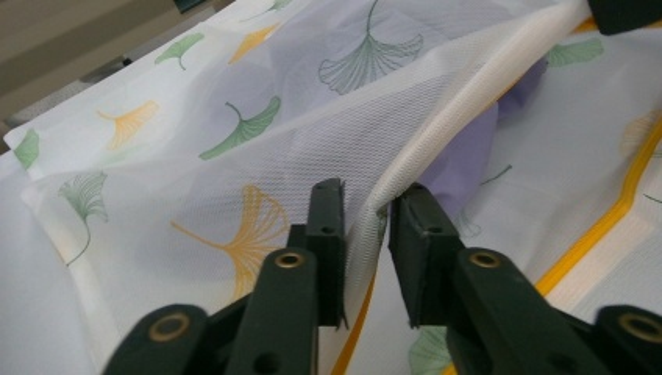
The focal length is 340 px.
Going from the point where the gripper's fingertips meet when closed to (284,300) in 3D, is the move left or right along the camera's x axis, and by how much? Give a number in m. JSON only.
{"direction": "left", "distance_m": 0.017}

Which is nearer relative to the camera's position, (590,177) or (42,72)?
(590,177)

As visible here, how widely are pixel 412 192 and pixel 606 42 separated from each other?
0.23 m

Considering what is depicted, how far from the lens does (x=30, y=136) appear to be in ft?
1.03

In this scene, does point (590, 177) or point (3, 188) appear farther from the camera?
point (3, 188)

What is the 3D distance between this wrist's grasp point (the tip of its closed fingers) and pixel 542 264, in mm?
93

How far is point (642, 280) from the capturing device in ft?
0.44

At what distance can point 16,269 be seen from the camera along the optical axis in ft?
0.71

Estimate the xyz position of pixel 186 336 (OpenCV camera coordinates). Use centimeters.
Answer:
(-2.2, 2.3, 5.2)

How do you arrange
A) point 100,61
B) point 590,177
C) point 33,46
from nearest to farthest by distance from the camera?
point 590,177 < point 33,46 < point 100,61

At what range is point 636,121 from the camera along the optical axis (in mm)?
181

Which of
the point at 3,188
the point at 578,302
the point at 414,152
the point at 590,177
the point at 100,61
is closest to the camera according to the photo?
the point at 414,152

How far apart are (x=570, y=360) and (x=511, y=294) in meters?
0.01

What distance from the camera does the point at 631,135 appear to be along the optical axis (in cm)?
17.6

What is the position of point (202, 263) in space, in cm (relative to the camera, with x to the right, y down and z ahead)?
(-7.0, 4.1, 18.3)

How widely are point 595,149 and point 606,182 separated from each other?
22mm

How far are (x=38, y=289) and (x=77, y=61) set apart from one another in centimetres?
122.3

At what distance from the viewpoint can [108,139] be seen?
0.29 metres

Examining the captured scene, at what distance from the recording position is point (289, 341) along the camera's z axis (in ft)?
0.16

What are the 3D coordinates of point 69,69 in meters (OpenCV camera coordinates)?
(-0.865, -0.389, 1.108)

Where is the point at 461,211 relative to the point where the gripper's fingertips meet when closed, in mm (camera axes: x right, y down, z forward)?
(56, 5, 56)

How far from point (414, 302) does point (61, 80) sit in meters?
1.43

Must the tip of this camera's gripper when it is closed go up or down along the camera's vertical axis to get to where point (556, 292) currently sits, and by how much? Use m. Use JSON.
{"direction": "down", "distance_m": 0.036}

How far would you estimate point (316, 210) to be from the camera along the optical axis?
8.7 cm

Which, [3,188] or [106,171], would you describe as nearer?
[106,171]

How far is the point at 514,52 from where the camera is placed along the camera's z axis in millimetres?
81

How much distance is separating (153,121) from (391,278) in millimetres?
245
